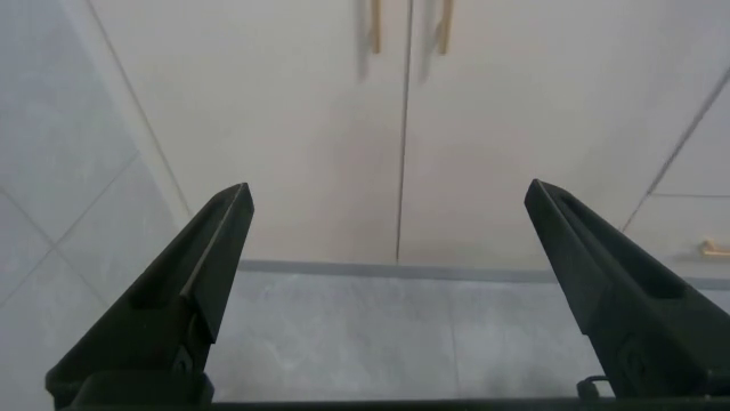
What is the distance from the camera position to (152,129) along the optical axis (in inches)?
22.23

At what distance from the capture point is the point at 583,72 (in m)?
0.480

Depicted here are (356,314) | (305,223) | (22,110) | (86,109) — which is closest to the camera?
(22,110)

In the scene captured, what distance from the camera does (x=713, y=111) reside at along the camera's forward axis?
510 millimetres

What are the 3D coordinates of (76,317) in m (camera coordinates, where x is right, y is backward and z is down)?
(-0.381, -0.487, 0.145)

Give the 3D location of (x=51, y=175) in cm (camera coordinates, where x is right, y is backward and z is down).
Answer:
(-37.7, -44.4, -3.9)

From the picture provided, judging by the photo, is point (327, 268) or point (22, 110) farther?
point (327, 268)

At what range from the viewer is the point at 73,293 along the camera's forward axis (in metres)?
0.482

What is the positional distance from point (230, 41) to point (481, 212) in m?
0.475

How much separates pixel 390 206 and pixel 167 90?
1.265 ft

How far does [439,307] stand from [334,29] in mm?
602

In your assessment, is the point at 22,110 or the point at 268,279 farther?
the point at 268,279

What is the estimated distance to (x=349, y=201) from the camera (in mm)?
652

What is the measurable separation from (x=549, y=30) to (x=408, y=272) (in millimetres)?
566

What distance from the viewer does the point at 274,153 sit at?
1.926 feet

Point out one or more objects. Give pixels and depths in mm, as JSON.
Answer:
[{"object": "double doors", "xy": [406, 136], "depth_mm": 558}]

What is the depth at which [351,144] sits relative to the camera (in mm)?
571

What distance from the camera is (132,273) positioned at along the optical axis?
0.592 meters
